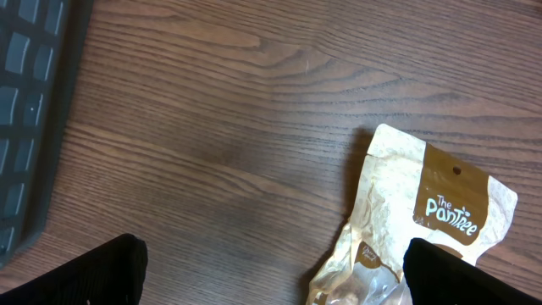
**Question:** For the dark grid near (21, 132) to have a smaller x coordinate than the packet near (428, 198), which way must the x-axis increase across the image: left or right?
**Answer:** right

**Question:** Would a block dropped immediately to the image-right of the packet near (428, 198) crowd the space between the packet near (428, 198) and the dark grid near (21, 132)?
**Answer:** no

